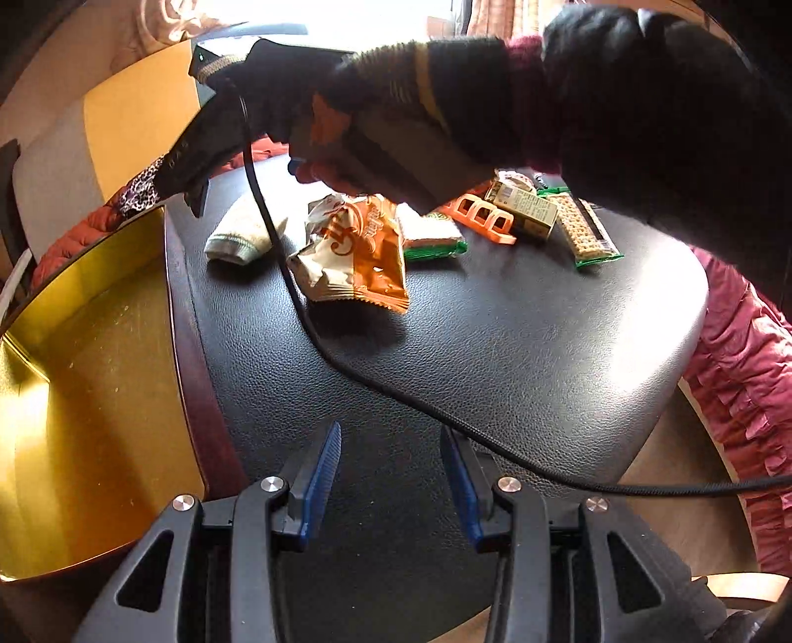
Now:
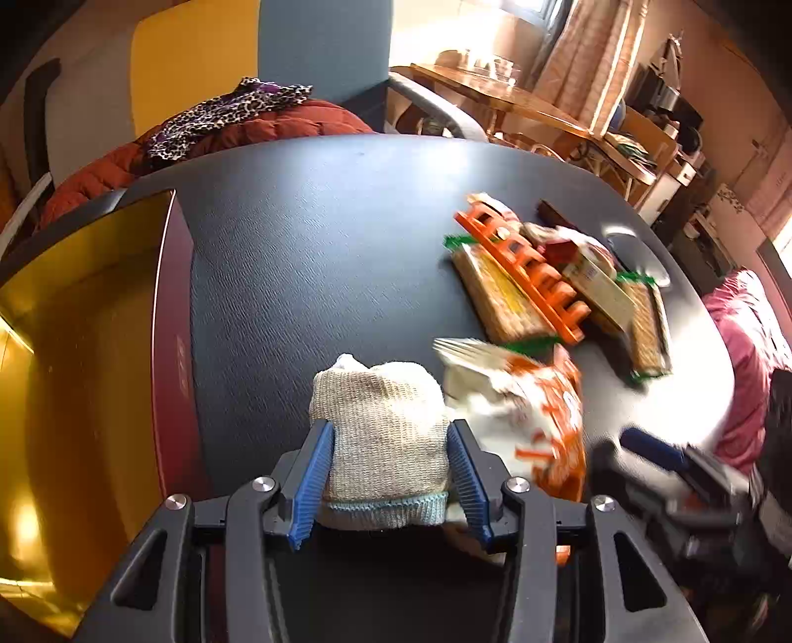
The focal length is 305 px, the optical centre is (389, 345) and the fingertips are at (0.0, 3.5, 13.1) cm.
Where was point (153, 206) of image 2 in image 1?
[146, 221]
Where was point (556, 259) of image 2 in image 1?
[475, 190]
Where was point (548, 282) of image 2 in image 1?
[467, 203]
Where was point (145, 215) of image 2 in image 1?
[140, 231]
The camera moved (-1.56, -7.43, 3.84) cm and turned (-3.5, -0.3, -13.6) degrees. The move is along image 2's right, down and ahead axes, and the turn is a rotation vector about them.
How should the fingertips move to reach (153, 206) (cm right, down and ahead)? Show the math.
Same point in image 1: (146, 221)
Lens distortion: too large to triangulate
Depth ≈ 15.9 cm
Right of the camera ≈ -17.7 cm
Down from the camera ≈ -10.5 cm
From the fingertips = (right, down, depth) − fingertips = (-17.7, -10.5, 15.9) − (0.0, 3.5, 13.1) = (-17.7, -14.0, 2.8) cm
Between the fingers? no
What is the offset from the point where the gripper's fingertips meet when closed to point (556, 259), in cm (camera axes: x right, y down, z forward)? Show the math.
Same point in image 1: (475, 190)
Lens distortion: too large to triangulate
Depth ≈ 21.7 cm
Right of the camera ≈ 13.7 cm
Down from the camera ≈ -7.1 cm
From the fingertips = (right, down, depth) − fingertips = (13.7, -7.1, 21.7) − (0.0, 3.5, 13.1) = (13.7, -10.6, 8.6) cm
Between the fingers? no
